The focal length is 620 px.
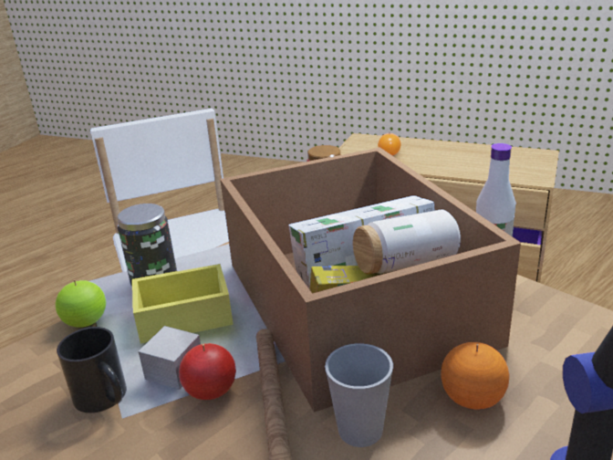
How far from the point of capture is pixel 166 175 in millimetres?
2222

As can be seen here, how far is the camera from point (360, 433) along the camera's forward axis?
71.6 centimetres

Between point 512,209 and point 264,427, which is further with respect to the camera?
point 512,209

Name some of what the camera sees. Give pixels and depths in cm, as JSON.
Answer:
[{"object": "mug", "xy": [92, 371], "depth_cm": 78.1}, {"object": "jar", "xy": [405, 242], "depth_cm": 81.0}, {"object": "cup", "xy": [363, 402], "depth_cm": 68.5}]

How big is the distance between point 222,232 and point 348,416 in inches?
61.05

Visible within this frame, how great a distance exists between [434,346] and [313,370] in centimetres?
17.4

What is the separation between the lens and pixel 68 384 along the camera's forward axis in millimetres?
798

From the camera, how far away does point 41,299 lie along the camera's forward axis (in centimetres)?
273.0

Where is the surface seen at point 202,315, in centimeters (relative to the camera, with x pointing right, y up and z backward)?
(-15.8, -12.9, -93.8)

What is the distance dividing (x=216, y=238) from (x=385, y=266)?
4.634 ft

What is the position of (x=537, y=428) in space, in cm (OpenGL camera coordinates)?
(28.0, -24.0, -73.7)

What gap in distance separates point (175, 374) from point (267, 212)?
1.173 feet

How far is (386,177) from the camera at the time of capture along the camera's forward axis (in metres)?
1.10

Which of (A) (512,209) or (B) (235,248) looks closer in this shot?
(A) (512,209)

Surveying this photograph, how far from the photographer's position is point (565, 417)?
2.458 ft

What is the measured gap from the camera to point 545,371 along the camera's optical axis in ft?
2.70

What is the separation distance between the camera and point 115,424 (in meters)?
0.79

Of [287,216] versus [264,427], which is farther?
[287,216]
